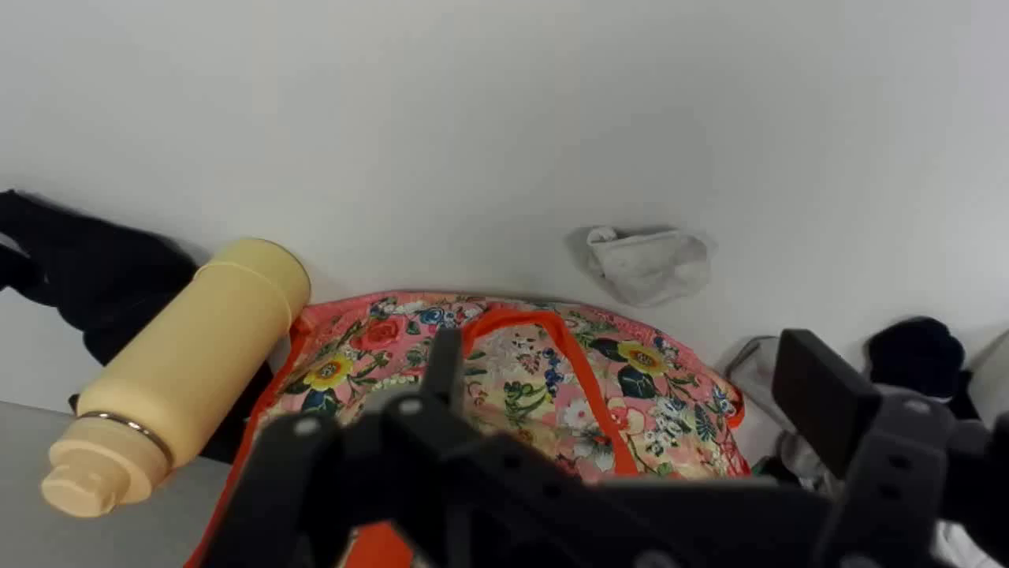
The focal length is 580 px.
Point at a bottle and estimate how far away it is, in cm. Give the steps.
Pixel: (201, 352)
Endpoints: (57, 509), (296, 259)
Size in pixels = sqrt((296 - 57)**2 + (509 - 259)**2) = 346 px
Actual size ~ 26.1 cm
Depth = focal length * actual size / size in pixels = 580 * 26.1 / 346 = 43.8 cm
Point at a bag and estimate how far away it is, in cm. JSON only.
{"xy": [654, 411], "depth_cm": 42.8}
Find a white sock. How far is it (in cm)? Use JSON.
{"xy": [649, 265], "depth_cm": 47.0}
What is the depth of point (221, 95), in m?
0.462
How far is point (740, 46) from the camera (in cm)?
38.1
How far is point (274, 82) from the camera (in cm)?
44.8
